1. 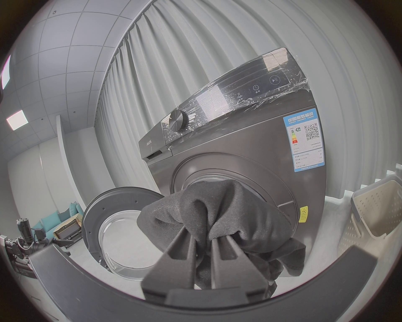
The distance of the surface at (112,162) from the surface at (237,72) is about 344.2 centimetres.
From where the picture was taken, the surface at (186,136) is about 28.9 centimetres away.
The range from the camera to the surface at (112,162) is 249.7 centimetres.
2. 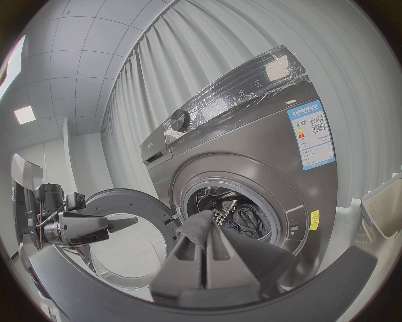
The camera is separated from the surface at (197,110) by 24.8 centimetres.
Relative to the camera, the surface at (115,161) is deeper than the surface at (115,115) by 39.3 centimetres.
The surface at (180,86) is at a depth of 88.4 centimetres.
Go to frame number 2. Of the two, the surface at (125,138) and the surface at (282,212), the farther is the surface at (125,138).
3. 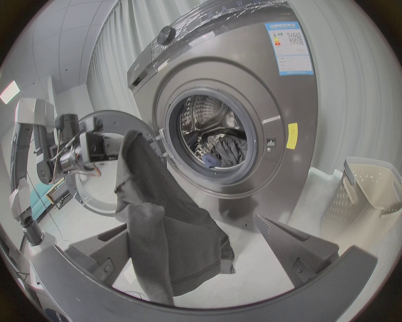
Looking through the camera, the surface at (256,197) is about 32.3 centimetres away.
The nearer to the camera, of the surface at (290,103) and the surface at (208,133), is the surface at (290,103).
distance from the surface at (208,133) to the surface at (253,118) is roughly 45.6 centimetres
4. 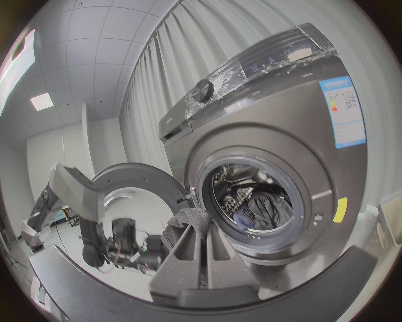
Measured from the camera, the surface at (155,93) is 132.7 centimetres away.
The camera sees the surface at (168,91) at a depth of 113.7 centimetres.
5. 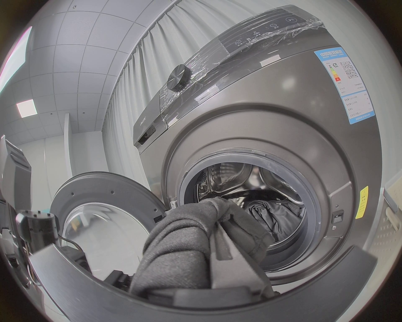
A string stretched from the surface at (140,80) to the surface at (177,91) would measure 156.9 centimetres.
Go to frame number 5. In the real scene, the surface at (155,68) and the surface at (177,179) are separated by 140.8 centimetres, point to point.
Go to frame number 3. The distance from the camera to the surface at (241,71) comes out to 17.6 centimetres.
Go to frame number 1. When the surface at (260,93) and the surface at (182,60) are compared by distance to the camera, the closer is the surface at (260,93).
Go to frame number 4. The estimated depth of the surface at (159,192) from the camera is 36.1 centimetres.
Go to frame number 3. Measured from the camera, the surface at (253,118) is 22.0 centimetres away.
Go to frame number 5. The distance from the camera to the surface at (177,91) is 20.0 centimetres.
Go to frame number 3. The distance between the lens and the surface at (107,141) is 15.3 centimetres.
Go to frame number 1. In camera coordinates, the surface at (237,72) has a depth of 17.5 centimetres.
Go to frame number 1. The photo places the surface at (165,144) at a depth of 33.7 centimetres.
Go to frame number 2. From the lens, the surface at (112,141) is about 232.1 centimetres away.
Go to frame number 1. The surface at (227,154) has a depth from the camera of 25.5 centimetres.
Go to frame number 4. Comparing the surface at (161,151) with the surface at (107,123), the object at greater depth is the surface at (107,123).
